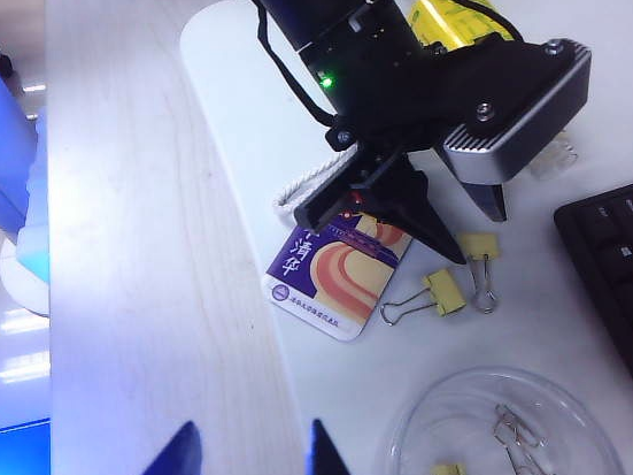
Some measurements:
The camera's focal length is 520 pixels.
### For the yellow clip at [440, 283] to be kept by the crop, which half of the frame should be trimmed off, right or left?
left

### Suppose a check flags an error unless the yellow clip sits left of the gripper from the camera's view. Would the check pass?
no

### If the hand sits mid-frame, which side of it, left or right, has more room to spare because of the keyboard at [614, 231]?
left

